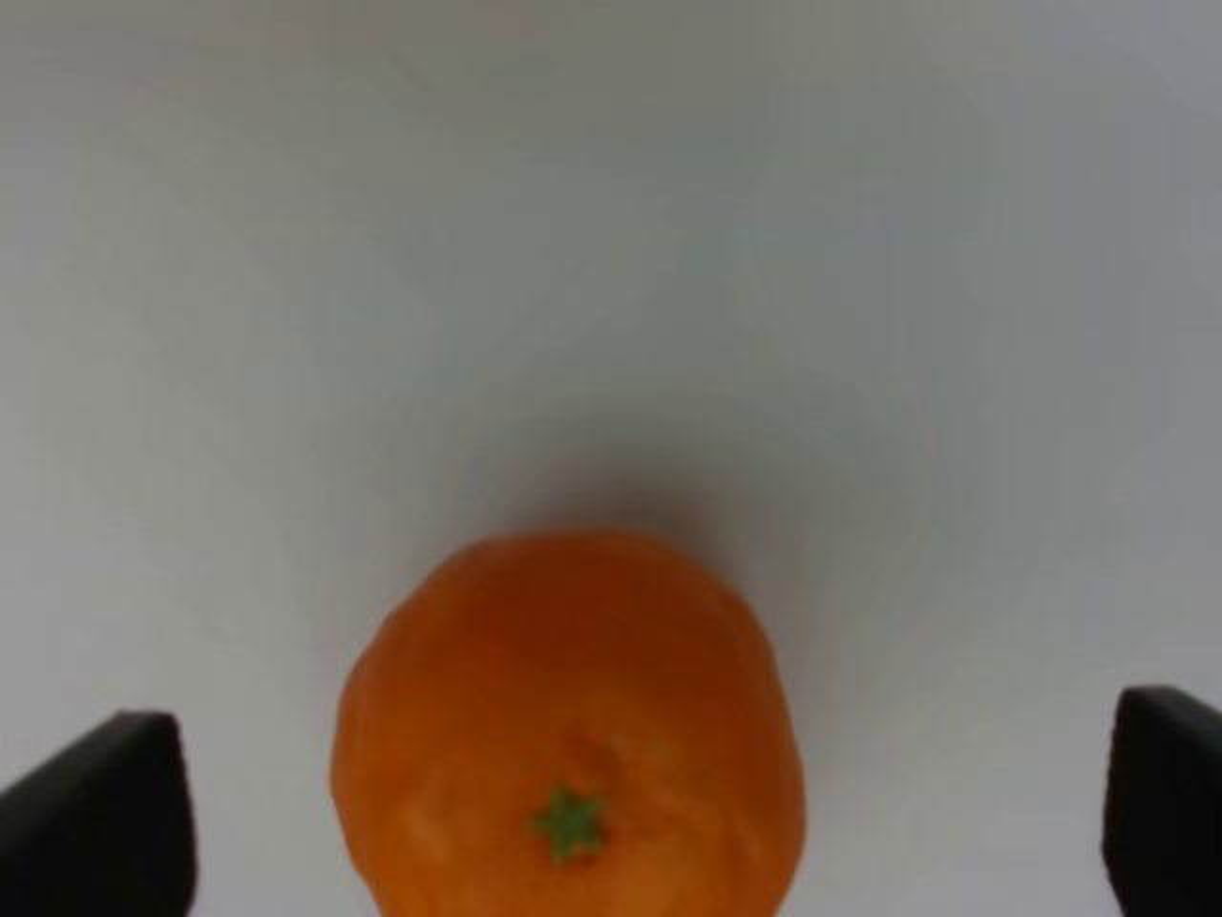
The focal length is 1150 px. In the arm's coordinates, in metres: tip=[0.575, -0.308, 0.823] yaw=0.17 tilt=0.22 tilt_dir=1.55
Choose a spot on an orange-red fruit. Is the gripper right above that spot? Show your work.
Orange-red fruit: at (583, 663)
Where the gripper would land: (624, 604)
Error right in the image ~ -0.007 m
Error up in the image ~ -0.007 m
Image right, in the arm's axes = (cos(yaw), sin(yaw)) = (cos(0.17), sin(0.17)) = (0.986, 0.169)
Image up, in the arm's axes = (-sin(yaw), cos(yaw)) = (-0.169, 0.986)
Move = error right * image right + error up * image up = -0.007 * (0.986, 0.169) + (-0.007) * (-0.169, 0.986) = (-0.006, -0.008) m
New position = tip + move = (0.575, -0.308) + (-0.006, -0.008) = (0.569, -0.316) m
Distance to move = sqrt((-0.006)**2 + (-0.008)**2) = 0.010 m
Lined up (within 0.02 m)? 0.010 < 0.02, so yes
